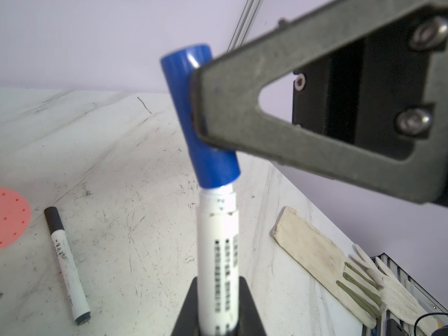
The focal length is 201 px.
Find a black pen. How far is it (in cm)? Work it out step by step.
Pixel: (65, 262)
Opposite edges: (51, 206), (84, 323)
Apparent size = sqrt((84 - 51)^2 + (323 - 206)^2) = 122 px
Physical size ≈ 13.7 cm
Distance = focal length * physical size / apparent size = 201 * 13.7 / 122 = 22.6 cm
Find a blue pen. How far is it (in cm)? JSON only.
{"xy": [218, 240], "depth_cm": 5.6}
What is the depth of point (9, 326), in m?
0.18
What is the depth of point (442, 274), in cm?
50.3
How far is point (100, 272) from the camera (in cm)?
24.3
